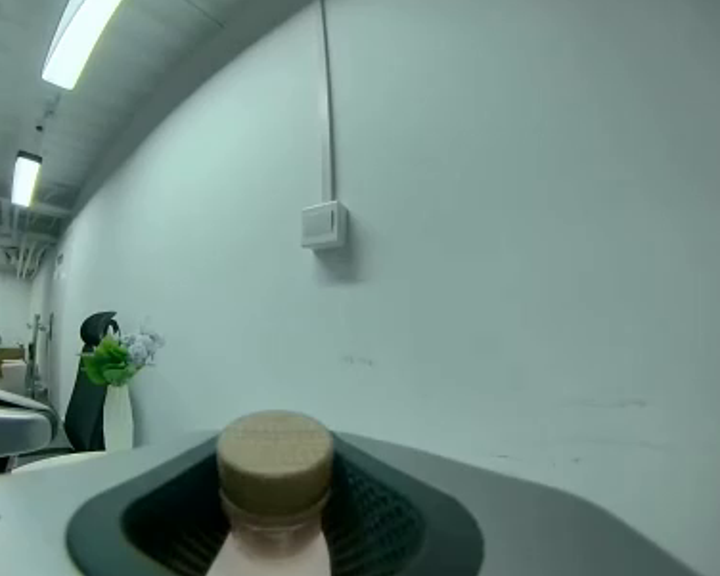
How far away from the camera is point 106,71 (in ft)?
3.58

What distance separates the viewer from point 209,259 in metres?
0.80

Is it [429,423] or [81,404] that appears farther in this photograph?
[81,404]

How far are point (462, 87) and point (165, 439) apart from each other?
53.00 inches

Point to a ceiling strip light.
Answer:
(100, 6)

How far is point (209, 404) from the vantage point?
72.2 centimetres

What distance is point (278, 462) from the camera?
79mm

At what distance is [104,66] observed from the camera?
3.423 ft

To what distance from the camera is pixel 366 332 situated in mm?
547

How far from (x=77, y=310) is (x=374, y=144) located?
2.56 m

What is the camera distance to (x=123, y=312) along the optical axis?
1.10 m

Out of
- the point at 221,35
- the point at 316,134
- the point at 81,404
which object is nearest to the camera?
the point at 316,134

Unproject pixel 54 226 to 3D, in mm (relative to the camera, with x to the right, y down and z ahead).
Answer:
(-4433, -990, 2750)

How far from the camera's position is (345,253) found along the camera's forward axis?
590 millimetres

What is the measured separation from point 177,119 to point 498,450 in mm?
1666

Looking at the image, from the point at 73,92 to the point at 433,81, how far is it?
229.6 centimetres

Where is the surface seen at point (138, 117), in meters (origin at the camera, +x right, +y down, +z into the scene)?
(-1.460, -1.230, 1.459)
